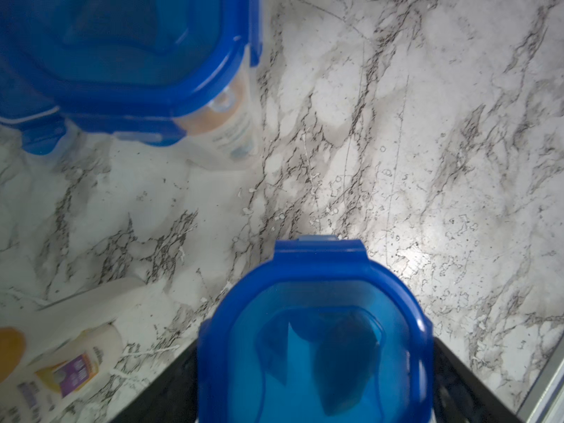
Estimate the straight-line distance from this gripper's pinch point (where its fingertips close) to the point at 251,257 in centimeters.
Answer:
13.2

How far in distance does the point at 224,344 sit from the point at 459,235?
24.4 centimetres

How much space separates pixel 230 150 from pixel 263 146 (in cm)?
6.7

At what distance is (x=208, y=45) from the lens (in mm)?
80

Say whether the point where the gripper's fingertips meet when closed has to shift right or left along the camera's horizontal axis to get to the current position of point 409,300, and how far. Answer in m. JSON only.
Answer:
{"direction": "right", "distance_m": 0.031}

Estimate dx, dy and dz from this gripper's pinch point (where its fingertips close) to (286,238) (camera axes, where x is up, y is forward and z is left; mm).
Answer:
(28, 126, 6)

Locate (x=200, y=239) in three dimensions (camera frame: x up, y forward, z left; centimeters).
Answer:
(-2.3, 22.0, 7.1)

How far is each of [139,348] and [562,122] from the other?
1.530 ft

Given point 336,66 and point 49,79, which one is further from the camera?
point 336,66

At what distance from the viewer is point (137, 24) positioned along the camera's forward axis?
0.261 feet

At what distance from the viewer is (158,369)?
0.721 ft

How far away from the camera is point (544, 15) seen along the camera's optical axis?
21.9cm

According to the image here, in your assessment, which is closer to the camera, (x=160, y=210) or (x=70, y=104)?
(x=70, y=104)

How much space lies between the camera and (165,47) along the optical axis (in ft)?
0.261

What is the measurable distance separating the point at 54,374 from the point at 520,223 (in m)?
0.403

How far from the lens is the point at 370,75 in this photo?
0.220 m

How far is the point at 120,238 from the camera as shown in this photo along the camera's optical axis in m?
0.219

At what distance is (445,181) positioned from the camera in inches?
8.62

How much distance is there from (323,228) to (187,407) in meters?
0.161

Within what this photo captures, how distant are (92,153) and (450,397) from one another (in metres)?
0.277

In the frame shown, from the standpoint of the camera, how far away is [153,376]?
8.66 inches

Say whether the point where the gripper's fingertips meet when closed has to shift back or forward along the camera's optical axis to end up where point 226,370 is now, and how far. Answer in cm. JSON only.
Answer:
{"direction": "back", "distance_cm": 1.7}

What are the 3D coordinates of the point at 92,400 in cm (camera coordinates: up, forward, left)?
(-15.1, 22.0, 15.9)

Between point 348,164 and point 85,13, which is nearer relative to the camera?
point 85,13

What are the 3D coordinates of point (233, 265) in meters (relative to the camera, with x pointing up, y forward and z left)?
(-0.046, 0.219, 0.042)
